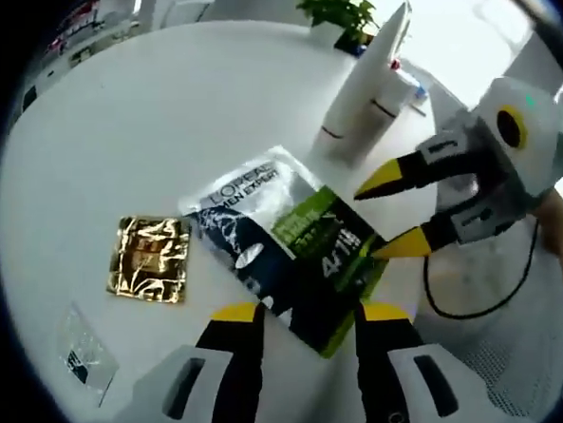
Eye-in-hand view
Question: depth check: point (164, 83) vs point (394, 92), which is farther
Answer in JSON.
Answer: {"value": "point (164, 83)"}

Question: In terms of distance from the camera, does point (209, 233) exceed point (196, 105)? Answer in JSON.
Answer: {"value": false}

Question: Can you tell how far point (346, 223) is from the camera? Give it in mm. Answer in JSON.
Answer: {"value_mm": 172}

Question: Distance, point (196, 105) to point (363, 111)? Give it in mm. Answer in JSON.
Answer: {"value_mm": 195}

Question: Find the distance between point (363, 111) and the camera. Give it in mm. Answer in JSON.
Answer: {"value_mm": 163}

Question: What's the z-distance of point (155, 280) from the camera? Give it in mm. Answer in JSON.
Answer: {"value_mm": 113}

